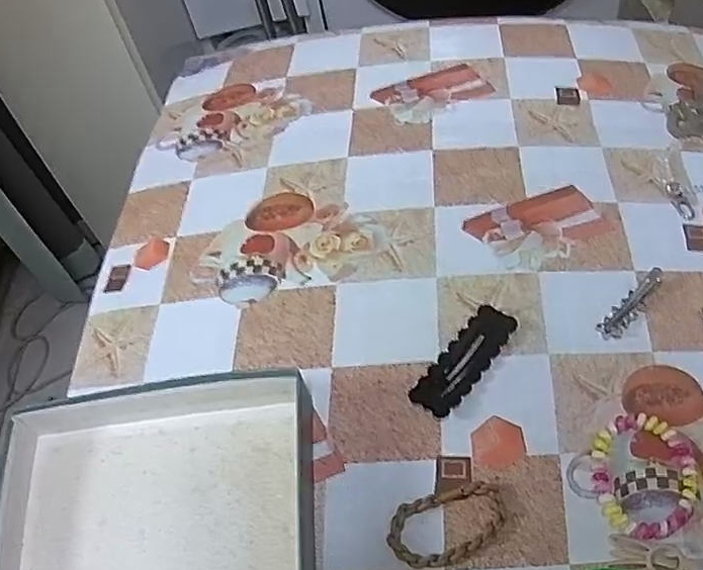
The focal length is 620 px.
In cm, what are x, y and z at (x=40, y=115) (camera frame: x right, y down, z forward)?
(-55.4, -33.4, 100.1)

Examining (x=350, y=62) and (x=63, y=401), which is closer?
(x=63, y=401)

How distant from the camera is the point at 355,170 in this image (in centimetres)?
48.7

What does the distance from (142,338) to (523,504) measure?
0.283 m

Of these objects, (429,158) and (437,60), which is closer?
(429,158)

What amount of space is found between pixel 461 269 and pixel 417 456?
134mm

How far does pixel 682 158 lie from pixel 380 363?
29.5 cm

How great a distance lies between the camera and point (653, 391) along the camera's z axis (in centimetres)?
33.5

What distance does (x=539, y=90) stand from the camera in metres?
0.513

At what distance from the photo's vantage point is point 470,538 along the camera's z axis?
0.998 feet

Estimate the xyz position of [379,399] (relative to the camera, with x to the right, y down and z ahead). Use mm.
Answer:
(17, 68, 365)

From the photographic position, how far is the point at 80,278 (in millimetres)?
1240

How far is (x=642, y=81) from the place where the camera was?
50.7cm

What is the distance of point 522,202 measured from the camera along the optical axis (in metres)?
0.439

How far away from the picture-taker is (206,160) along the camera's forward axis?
0.533 metres

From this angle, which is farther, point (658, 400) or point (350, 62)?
point (350, 62)

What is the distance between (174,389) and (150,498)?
6.8 centimetres
